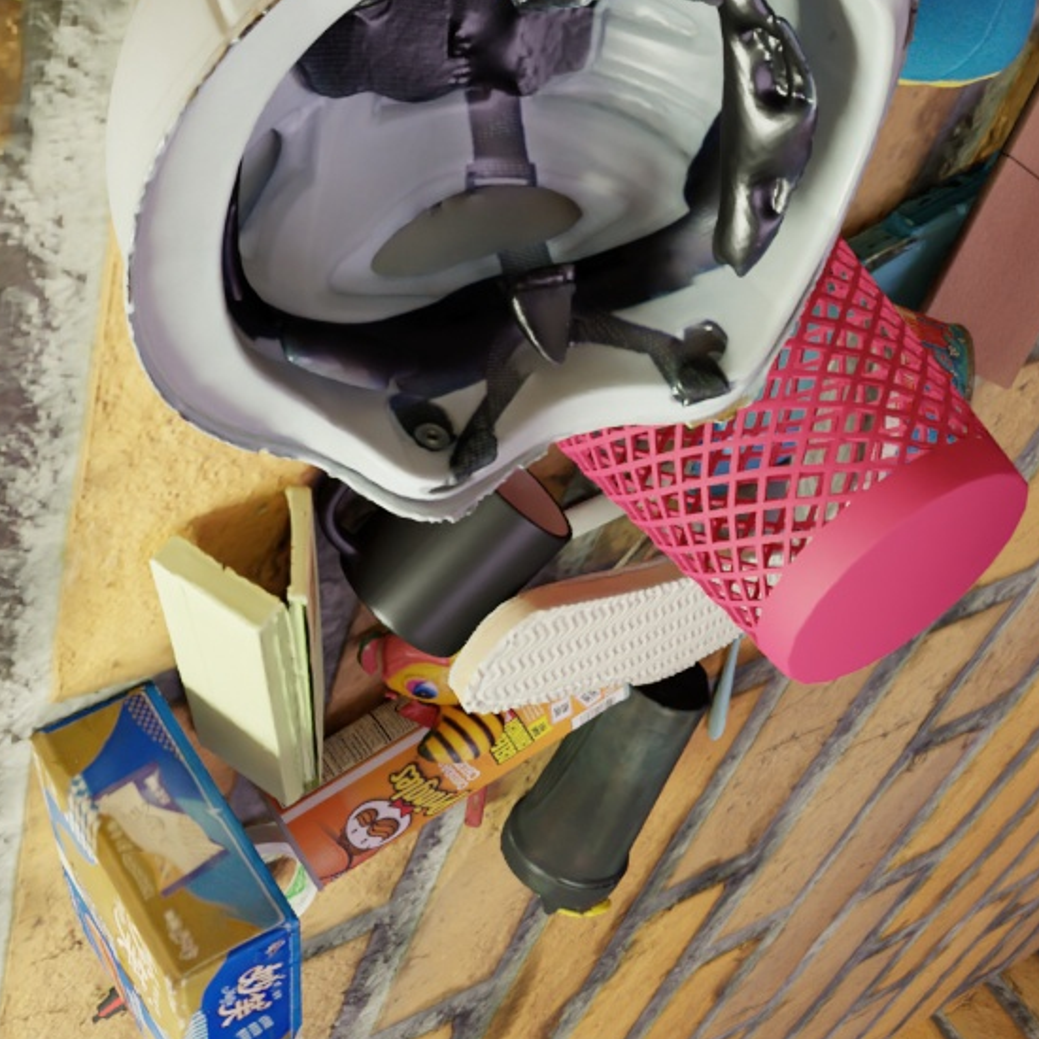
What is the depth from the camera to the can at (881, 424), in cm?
87.4
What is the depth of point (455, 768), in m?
0.985
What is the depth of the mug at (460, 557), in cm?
84.4
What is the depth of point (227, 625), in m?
0.809
